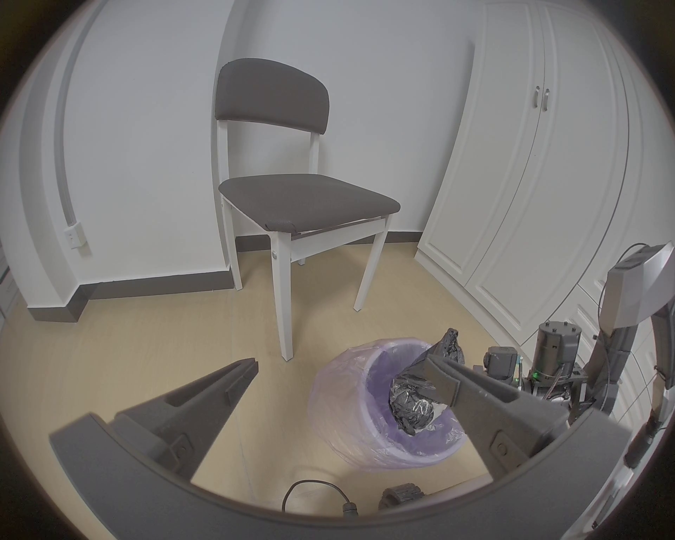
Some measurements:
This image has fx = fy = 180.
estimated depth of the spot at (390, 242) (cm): 128.3
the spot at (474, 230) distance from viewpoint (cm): 73.8
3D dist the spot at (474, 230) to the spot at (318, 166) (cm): 81.1
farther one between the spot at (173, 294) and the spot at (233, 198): spot at (173, 294)
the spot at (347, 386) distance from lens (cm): 26.7
